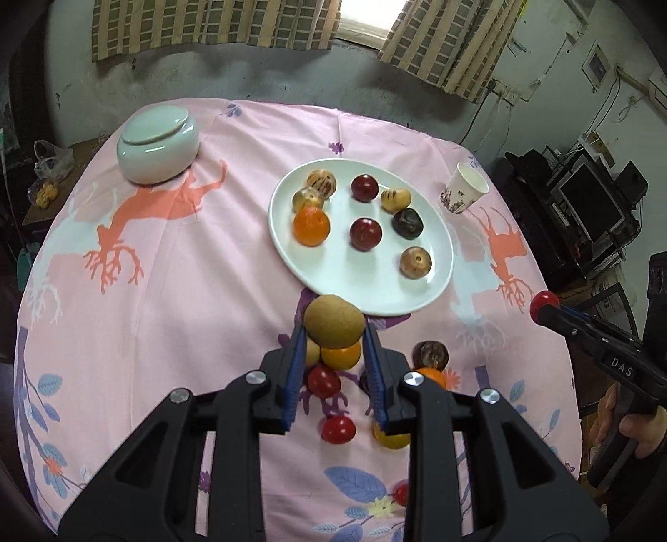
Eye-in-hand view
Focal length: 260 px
> If someone wrote a plus sign in front of their answer for the length of the tan fruit seen at 332,320 minus the length of the paper cup seen at 466,185, did they err?
yes
> If someone named the wrong side of the paper cup seen at 466,185 for the tan fruit seen at 332,320 from the camera's view, which side would a correction say: left or right?
left
> If someone claimed the tan fruit seen at 332,320 is smaller than the paper cup seen at 466,185, would they be in error?
no
> If they were exactly equal in size, which would fill more of the frame: the small red fruit seen at 339,430 or the paper cup seen at 466,185?
the small red fruit
> Tearing strips off a print of this image starting at its bottom, which of the small red fruit seen at 339,430 or the paper cup seen at 466,185 is torn away first?
the small red fruit
> A person stands across from the camera looking straight at it. To that person, is the paper cup seen at 466,185 on the right or left side of the tan fruit seen at 332,320?
left
